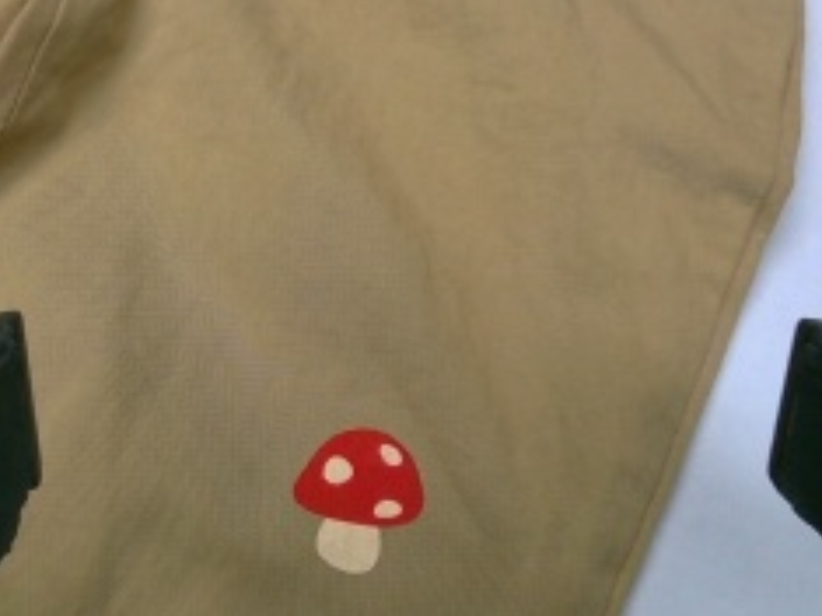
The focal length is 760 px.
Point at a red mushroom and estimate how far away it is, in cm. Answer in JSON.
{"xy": [358, 488], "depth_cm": 14.4}
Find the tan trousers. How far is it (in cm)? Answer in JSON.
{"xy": [362, 120], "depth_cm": 19.7}
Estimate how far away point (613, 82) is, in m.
0.196
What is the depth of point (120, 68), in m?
0.203
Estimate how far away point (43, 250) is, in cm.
17.8
